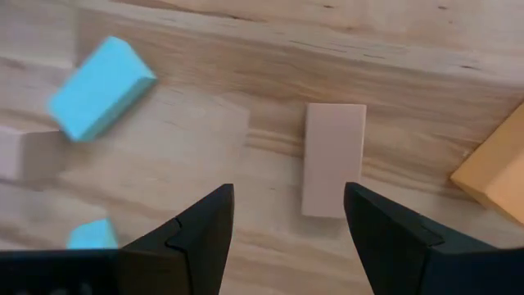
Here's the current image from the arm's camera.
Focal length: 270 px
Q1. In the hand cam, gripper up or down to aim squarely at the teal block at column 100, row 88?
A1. up

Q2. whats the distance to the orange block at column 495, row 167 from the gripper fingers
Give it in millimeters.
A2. 93 mm

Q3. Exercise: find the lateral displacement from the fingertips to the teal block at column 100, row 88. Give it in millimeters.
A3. 108 mm left

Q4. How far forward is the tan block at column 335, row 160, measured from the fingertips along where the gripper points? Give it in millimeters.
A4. 46 mm

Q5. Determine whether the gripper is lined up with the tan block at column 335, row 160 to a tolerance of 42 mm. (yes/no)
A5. yes

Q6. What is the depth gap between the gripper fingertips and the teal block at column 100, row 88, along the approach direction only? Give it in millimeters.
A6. 60 mm

